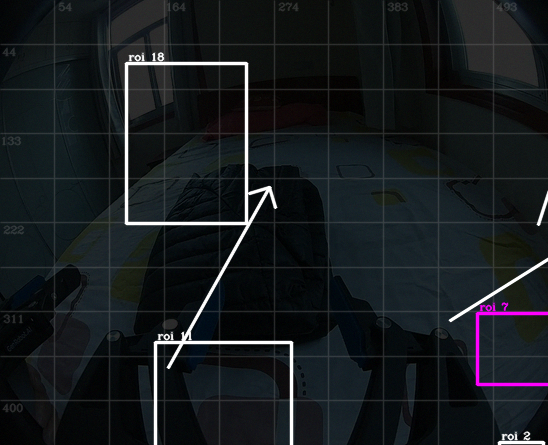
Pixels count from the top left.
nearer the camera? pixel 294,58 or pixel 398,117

Pixel 398,117

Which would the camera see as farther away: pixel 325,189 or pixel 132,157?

Pixel 132,157

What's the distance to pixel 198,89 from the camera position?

62.8in

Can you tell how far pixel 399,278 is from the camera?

10.4in

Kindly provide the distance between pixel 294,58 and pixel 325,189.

68.1in

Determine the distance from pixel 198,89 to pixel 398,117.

68.7in

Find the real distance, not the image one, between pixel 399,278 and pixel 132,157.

105.8in

